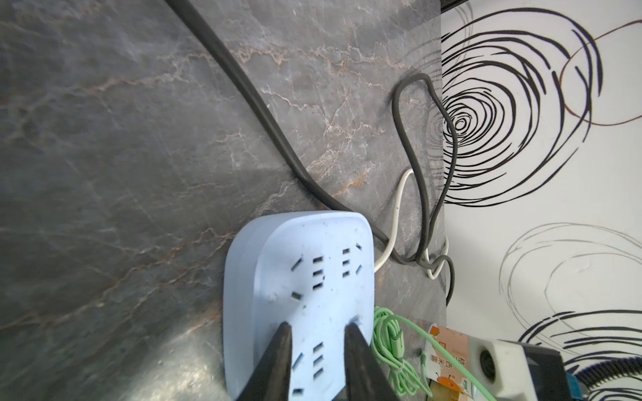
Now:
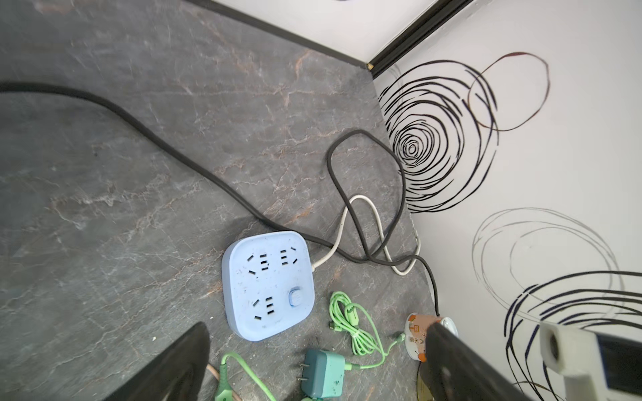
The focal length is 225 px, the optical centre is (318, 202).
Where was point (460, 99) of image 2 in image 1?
[551, 71]
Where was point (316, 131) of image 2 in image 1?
[384, 52]
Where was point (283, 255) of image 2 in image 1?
[345, 258]
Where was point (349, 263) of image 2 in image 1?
[393, 264]
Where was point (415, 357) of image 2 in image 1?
[434, 378]
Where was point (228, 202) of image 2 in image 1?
[250, 131]
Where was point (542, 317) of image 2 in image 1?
[566, 345]
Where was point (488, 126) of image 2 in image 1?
[577, 115]
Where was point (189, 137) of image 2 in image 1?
out of view
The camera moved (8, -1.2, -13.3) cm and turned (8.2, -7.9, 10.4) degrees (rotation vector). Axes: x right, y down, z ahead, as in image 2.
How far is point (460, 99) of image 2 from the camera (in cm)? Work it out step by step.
Match in image 1: (551, 71)
Lens distortion: small, but non-square pixels can throw off triangulation
Depth by eye ≈ 46.1 cm
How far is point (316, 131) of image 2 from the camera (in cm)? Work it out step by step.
Match in image 1: (384, 52)
Lens distortion: small, but non-square pixels can throw off triangulation
Depth by eye ≈ 37.5 cm
